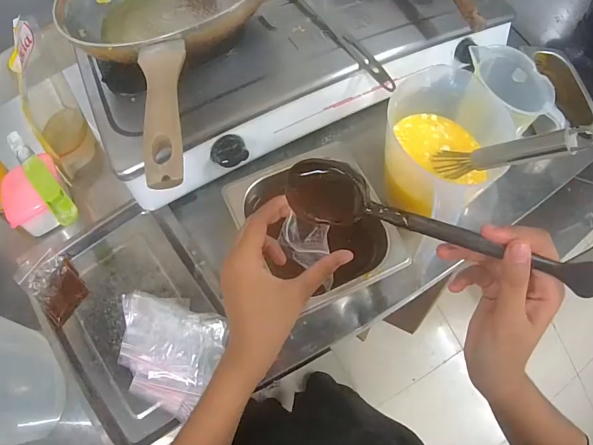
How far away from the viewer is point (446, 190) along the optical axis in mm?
400

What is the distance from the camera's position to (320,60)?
51.8 cm

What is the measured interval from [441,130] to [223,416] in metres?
0.417

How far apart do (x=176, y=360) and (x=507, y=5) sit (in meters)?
0.791

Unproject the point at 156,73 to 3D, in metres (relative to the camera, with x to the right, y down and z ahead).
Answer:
(-0.136, -0.146, 0.363)

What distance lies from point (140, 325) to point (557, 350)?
153.0cm

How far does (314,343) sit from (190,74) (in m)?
0.369

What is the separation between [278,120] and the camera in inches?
20.88

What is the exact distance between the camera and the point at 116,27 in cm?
51.1

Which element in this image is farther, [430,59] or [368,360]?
[368,360]

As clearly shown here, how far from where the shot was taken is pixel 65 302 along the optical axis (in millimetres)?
486

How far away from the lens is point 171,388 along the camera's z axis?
1.479 feet

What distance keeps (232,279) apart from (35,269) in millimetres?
354

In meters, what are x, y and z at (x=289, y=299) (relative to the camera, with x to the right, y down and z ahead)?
(-0.005, 0.060, 0.317)

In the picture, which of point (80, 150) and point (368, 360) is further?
point (368, 360)

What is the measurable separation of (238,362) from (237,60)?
0.394 metres

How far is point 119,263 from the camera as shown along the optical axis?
1.768ft

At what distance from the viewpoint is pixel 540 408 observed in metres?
0.248

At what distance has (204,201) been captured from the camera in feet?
1.996

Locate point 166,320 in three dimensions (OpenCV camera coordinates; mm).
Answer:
(-160, 121, 479)
